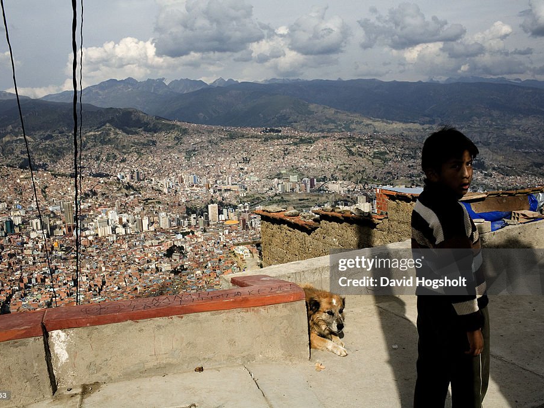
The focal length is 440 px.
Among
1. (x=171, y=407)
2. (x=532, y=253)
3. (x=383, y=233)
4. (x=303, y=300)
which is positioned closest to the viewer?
(x=171, y=407)

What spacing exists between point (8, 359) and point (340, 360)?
231 cm

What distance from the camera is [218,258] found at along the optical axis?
71.5 feet

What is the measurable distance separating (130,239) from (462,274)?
107ft

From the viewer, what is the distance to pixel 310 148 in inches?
3006

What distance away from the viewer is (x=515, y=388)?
9.75ft

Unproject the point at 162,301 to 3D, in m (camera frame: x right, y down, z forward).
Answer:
(-0.77, 0.68, 3.06)

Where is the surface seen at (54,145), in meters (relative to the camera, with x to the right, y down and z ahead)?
(-37.56, -10.11, 75.00)

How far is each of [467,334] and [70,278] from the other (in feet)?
71.3

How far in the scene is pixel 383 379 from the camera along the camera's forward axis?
10.4 feet

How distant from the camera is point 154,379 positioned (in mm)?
2930

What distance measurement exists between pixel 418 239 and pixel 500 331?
8.16ft

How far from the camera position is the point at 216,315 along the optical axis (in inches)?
120

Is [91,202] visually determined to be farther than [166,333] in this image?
Yes

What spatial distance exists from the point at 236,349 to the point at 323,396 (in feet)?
2.25

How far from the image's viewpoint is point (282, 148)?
7920 cm

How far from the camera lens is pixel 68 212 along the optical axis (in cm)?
3869

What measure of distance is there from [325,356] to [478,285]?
175 cm

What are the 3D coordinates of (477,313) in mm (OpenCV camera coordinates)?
(927, 493, 1968)

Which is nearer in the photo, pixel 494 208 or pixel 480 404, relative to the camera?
pixel 480 404

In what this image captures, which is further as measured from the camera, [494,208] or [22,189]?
[22,189]

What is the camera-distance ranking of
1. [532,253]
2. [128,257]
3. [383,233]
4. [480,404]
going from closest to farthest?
[480,404] < [532,253] < [383,233] < [128,257]

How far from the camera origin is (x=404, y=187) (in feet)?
39.3
